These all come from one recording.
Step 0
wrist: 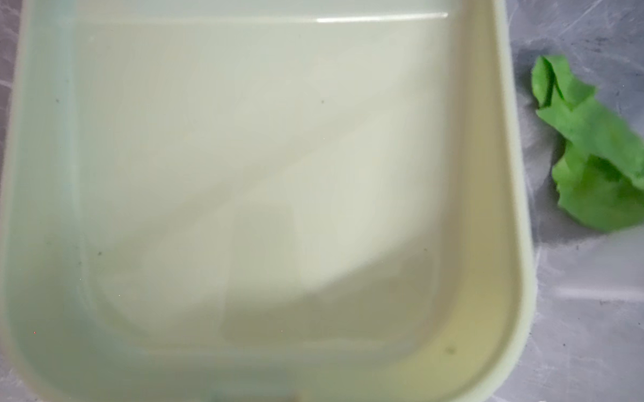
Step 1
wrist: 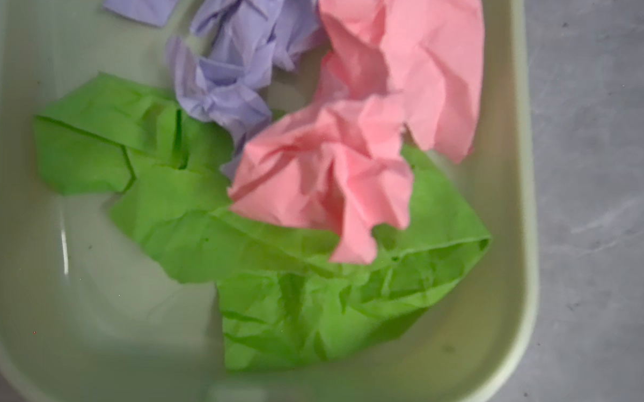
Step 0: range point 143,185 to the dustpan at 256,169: 0.03 meters
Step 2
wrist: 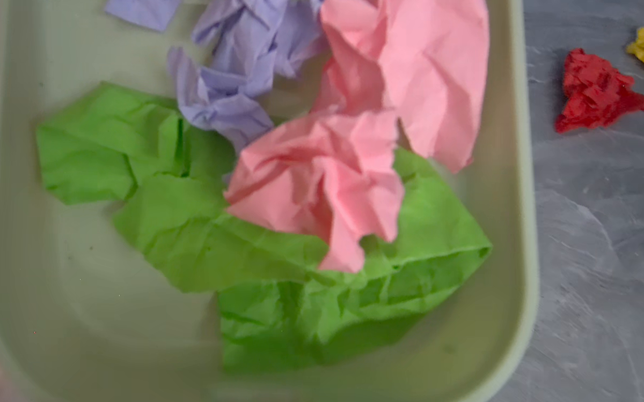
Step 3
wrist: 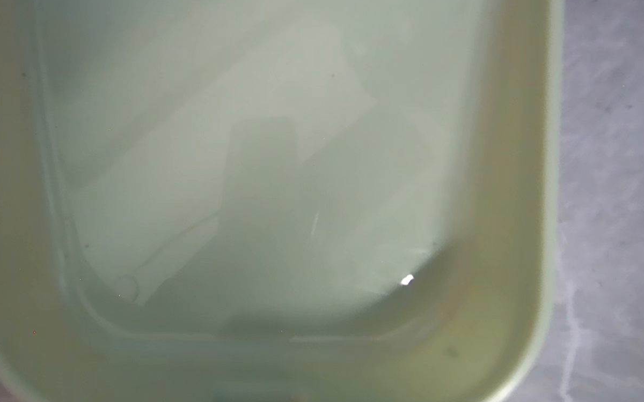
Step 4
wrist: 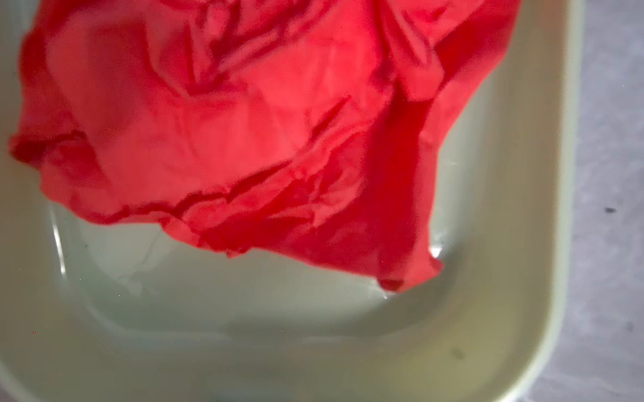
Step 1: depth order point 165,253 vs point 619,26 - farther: point 619,26
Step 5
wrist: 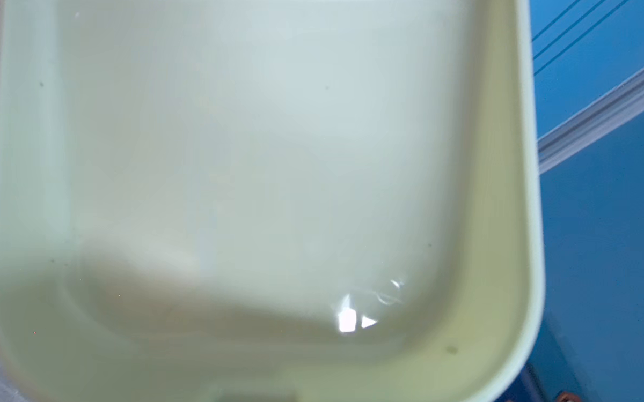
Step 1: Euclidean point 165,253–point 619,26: 0.17 meters
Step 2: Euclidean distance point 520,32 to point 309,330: 0.09 meters
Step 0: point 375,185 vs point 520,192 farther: point 375,185
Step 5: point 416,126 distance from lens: 0.10 meters
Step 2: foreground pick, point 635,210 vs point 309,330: point 309,330
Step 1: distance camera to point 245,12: 0.11 meters
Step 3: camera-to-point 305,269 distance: 0.10 meters
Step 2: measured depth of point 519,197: 0.09 meters
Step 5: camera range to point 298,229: 0.10 meters
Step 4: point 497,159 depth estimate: 0.10 meters
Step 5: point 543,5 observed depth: 0.59 meters
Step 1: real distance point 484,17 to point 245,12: 0.06 meters
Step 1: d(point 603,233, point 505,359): 0.09 meters
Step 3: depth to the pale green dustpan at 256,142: 0.09 meters
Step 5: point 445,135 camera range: 0.10 meters
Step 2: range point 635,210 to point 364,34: 0.50 meters
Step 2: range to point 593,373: 0.41 meters
